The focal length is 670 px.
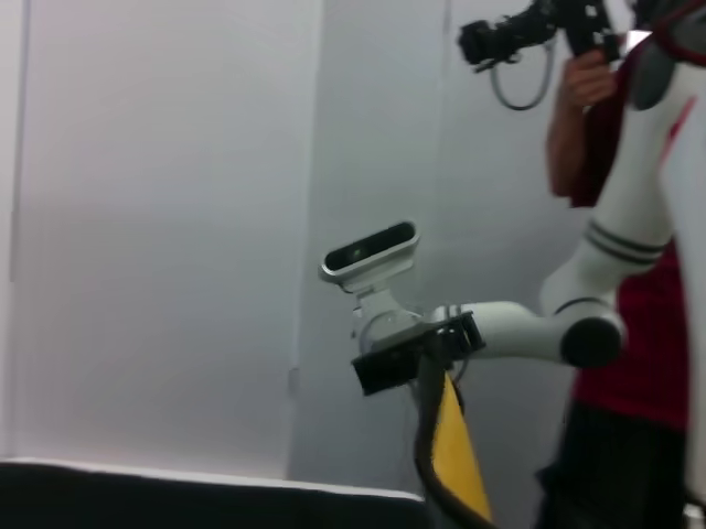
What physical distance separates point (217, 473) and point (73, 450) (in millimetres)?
201

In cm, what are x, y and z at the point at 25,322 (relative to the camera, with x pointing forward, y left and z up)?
(91.0, 42.8, -7.3)

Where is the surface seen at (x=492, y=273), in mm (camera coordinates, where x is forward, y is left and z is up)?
(1001, -219, -9)

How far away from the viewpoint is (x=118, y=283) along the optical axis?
921mm

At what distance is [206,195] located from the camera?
36.38 inches

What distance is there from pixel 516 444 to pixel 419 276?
30.8cm

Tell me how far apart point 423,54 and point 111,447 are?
0.702 metres

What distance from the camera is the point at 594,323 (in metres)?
0.666

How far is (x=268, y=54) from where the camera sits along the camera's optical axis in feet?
3.000

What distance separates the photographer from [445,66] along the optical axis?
0.952m

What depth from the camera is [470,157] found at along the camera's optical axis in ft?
3.189

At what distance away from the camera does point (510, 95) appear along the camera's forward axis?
97.5 centimetres

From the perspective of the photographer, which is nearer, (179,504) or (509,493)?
(179,504)

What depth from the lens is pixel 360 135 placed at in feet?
3.097

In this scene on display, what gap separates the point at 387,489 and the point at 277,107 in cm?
58.4
